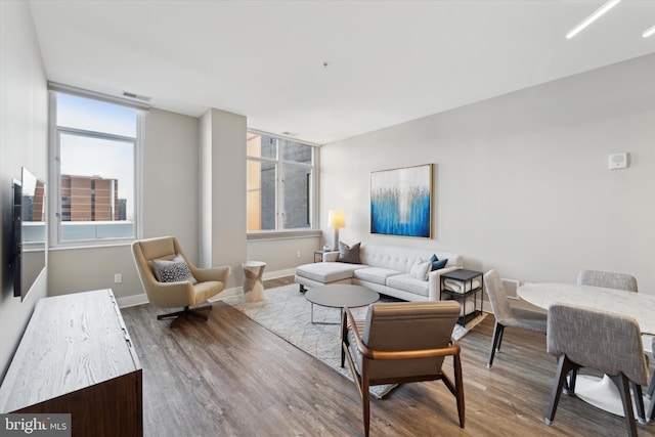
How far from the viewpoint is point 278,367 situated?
7.92 ft

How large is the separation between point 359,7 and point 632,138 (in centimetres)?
297

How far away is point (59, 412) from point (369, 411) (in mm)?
1624

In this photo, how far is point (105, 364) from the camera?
1440 millimetres

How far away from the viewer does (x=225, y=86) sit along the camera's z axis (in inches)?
133

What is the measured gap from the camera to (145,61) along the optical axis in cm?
285

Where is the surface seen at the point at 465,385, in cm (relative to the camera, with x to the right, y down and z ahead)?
(108, 131, 218)

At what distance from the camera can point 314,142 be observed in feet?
19.9

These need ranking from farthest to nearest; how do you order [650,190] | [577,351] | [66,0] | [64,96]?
1. [64,96]
2. [650,190]
3. [66,0]
4. [577,351]

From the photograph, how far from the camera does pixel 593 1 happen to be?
6.63 ft

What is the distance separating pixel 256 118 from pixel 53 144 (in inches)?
101

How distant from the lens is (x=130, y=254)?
3.93 metres

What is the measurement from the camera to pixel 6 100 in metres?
1.46

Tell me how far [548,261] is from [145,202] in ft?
17.5

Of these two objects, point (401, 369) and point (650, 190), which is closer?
point (401, 369)

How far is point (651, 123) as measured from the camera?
2652 millimetres

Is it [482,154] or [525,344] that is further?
[482,154]

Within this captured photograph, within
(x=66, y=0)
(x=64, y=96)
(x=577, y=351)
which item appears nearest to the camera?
(x=577, y=351)

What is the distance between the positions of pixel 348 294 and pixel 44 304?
8.79 ft

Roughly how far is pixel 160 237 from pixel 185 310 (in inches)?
42.2

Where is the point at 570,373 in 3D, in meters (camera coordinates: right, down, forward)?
(1.90, 1.21, 2.17)

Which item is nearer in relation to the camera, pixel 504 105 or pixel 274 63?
pixel 274 63

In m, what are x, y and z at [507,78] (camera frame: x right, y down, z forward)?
(2.03, -1.59, 3.14)
